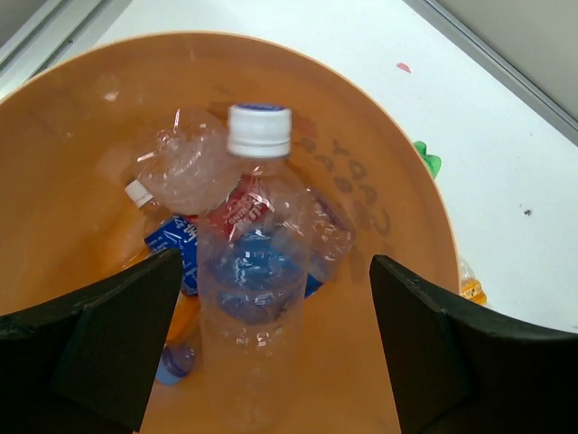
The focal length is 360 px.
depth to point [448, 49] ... 19.8 in.
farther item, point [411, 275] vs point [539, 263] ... Point [539, 263].
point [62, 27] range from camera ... 15.0 in.
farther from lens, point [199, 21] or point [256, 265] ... Point [199, 21].
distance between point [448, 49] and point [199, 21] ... 13.6 in.
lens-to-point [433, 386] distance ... 3.3 in.
